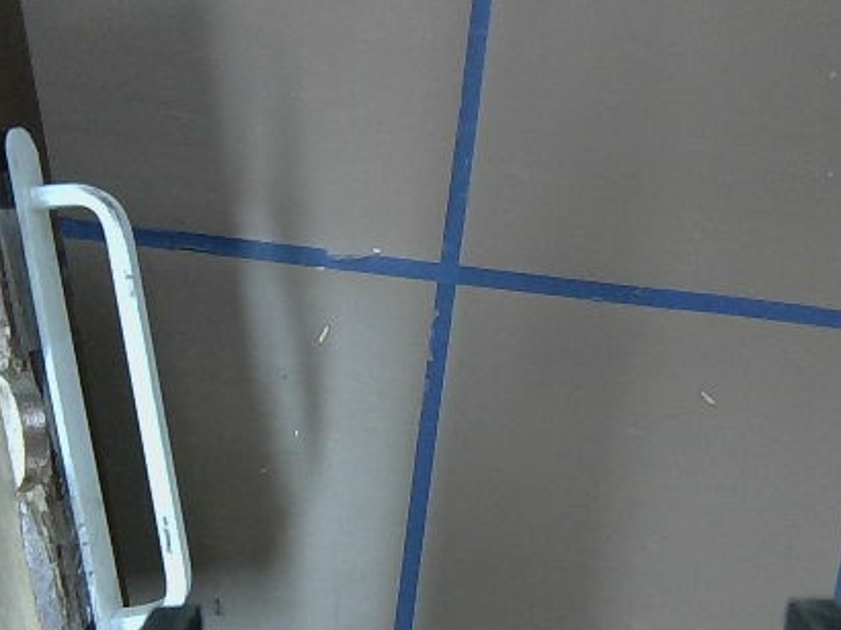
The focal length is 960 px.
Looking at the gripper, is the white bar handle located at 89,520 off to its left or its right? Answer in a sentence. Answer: I'm going with left.
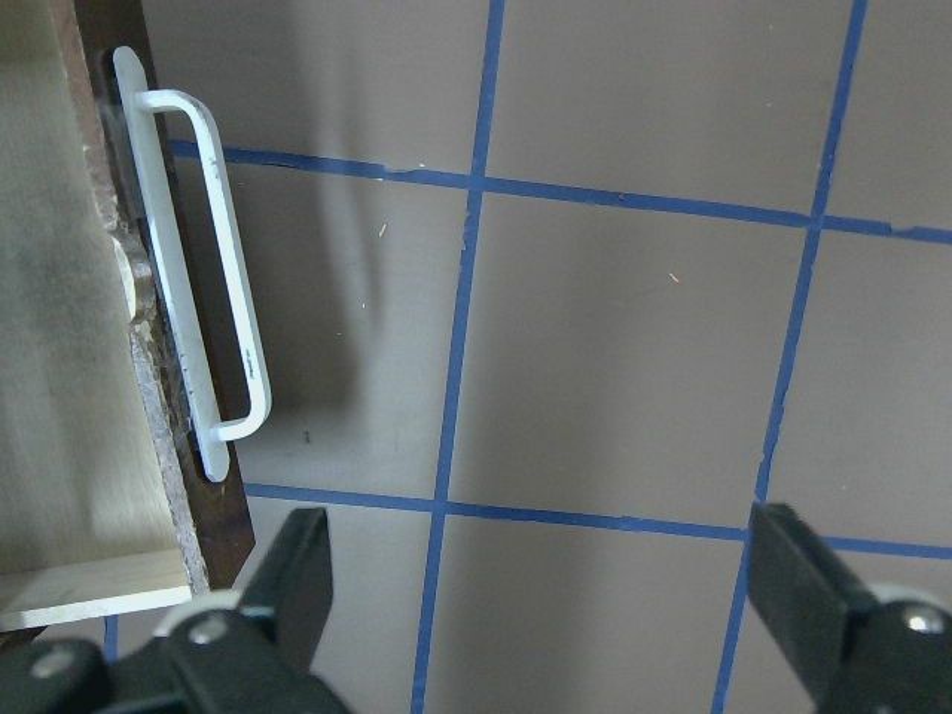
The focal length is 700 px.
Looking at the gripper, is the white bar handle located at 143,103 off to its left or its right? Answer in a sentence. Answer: I'm going with left.
